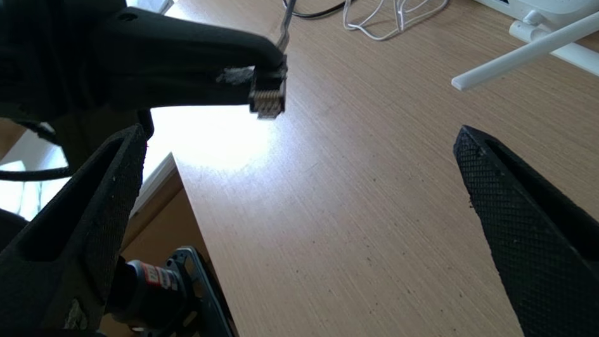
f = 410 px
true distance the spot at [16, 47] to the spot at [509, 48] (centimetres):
39
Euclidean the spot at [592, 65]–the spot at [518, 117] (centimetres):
6
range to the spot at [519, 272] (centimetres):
9
